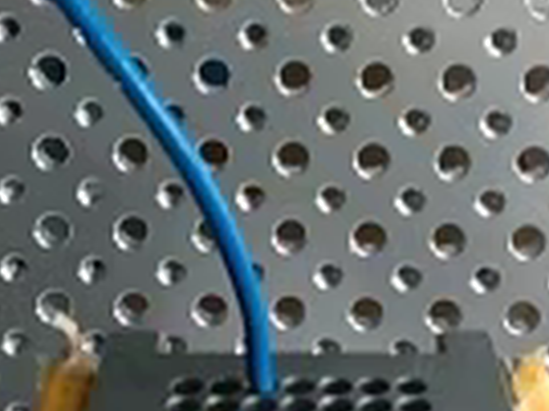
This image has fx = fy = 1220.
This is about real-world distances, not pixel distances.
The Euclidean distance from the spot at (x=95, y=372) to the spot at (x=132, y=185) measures 18.6 cm.
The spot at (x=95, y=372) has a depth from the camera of 12.2 cm.
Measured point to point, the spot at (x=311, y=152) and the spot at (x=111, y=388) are 19.0 cm apart.
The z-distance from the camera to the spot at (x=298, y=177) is 30.6 cm.
